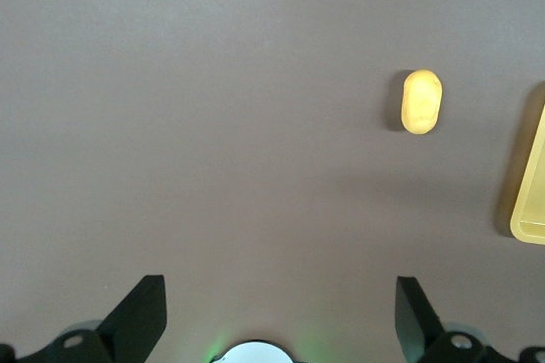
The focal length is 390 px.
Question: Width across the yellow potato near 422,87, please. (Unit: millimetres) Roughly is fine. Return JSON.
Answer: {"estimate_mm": 49}

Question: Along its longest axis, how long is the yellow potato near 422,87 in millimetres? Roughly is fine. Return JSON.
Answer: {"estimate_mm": 91}

